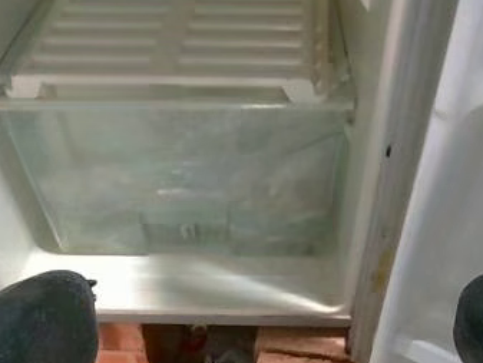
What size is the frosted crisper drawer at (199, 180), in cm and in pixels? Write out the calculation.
Real size ≈ 33.7 cm
Endpoints: (30, 179), (335, 181)
Size in pixels = √((335 − 30)² + (181 − 179)²) = 305 px
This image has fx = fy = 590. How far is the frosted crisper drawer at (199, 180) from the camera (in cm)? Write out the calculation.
Distance from the camera = focal length × real size / size in pixels = 590 × 33.7 / 305 = 65.2 cm
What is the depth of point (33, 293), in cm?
8.4
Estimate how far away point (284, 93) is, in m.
0.56
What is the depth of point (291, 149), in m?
0.60
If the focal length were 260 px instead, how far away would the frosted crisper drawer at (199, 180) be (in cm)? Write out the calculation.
Distance from the camera = focal length × real size / size in pixels = 260 × 33.7 / 305 = 28.7 cm
